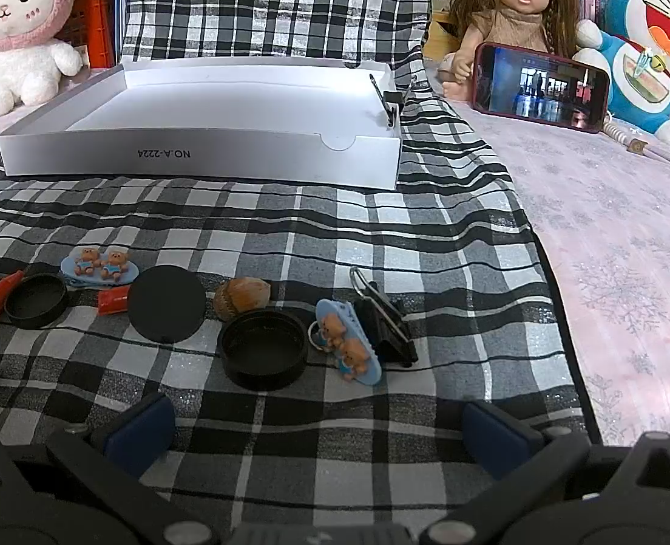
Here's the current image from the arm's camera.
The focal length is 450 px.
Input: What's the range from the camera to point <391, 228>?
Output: 0.251 m
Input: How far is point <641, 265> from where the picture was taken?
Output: 0.246 m
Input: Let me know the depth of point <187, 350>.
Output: 0.173 m
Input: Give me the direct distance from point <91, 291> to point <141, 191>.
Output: 0.094 m
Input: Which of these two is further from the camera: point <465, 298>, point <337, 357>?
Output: point <465, 298>
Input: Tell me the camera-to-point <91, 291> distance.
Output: 0.193 m
